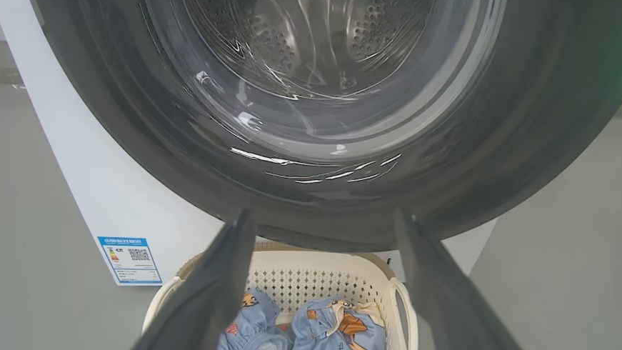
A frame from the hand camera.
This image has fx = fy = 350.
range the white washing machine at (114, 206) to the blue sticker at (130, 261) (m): 0.108
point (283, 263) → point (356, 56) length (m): 0.304
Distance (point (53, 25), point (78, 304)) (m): 0.433
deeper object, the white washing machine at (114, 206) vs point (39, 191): point (39, 191)
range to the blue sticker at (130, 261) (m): 0.532
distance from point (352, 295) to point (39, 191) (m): 0.669
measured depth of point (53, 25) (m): 0.305
